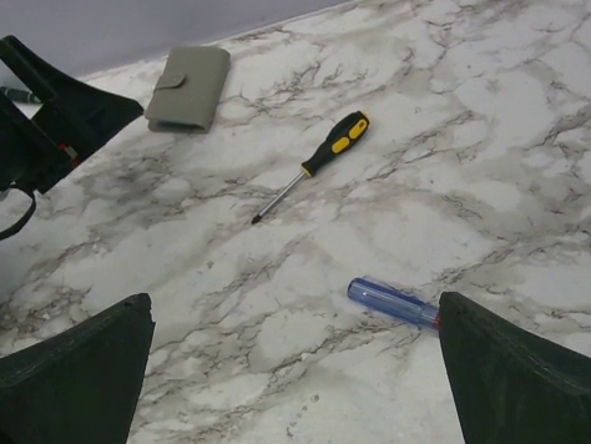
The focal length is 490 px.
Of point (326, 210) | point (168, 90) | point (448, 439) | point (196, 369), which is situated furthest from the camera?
point (168, 90)

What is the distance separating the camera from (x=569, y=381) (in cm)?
7.7

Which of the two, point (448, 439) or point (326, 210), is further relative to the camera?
point (326, 210)

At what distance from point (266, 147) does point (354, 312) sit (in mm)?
205

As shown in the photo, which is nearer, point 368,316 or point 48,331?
point 368,316

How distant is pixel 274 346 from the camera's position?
1.452 ft

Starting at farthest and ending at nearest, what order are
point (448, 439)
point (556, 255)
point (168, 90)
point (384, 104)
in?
1. point (168, 90)
2. point (384, 104)
3. point (556, 255)
4. point (448, 439)

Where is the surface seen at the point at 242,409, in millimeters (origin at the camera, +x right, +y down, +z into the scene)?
(-47, 166, 426)

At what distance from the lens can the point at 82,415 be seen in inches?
4.13

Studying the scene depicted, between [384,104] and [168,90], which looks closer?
[384,104]

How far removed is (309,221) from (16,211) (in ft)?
1.158

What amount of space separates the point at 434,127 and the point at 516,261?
0.517ft

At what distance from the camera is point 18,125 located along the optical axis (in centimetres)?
37.8

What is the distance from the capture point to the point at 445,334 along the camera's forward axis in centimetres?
14.0

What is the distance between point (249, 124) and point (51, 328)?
300 millimetres

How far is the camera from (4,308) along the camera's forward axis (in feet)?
1.735

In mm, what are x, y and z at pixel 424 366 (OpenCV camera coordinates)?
(109, 122, 405)

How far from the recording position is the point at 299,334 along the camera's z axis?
44.1cm

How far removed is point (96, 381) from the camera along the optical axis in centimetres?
11.2

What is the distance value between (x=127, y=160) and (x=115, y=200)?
51 mm

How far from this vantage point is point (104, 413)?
4.53 inches

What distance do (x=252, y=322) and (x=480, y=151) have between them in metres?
0.274

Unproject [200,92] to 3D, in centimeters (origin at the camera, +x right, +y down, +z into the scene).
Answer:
(-10.6, -14.4, 55.6)
